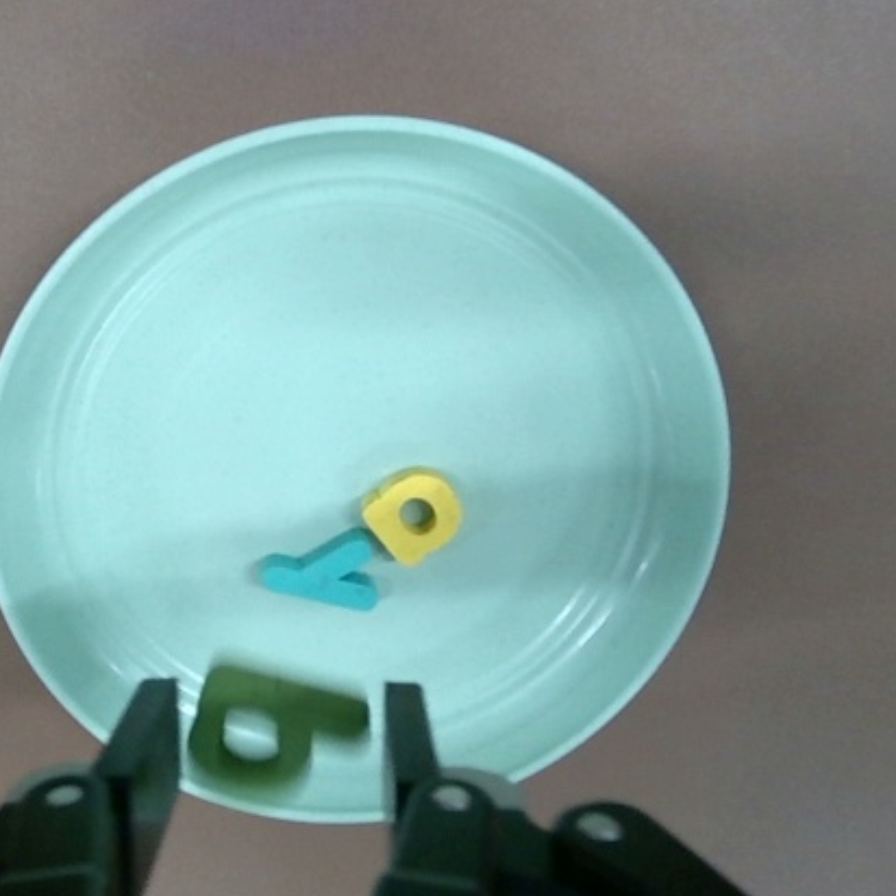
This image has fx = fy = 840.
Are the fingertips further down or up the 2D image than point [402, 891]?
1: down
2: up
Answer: 2
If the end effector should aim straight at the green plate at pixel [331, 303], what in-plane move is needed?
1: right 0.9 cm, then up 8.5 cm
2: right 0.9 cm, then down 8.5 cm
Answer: 1
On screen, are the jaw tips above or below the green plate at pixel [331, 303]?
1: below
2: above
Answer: 1
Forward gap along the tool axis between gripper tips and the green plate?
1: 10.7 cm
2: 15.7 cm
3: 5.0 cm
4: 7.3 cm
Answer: 4
